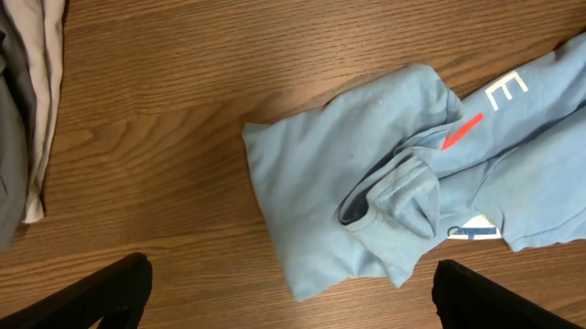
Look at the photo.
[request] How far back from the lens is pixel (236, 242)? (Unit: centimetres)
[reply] It's 30.9 centimetres away.
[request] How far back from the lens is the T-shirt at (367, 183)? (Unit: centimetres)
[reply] 27.9 centimetres, roughly.
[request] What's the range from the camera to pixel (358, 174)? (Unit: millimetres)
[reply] Depth: 291 millimetres.
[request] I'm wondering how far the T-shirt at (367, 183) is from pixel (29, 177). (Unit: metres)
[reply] Around 0.308 metres.
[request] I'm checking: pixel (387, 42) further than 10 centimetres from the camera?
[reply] Yes.
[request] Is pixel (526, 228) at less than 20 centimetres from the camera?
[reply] No.
